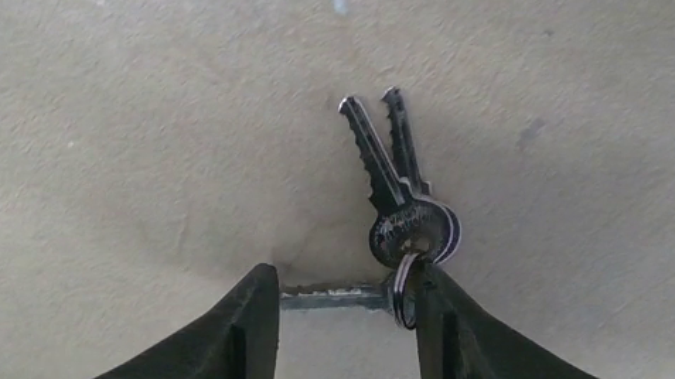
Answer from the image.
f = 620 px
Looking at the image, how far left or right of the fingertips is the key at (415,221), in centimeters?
right by 1.6 centimeters
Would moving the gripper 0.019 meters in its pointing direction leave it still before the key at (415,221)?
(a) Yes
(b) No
b
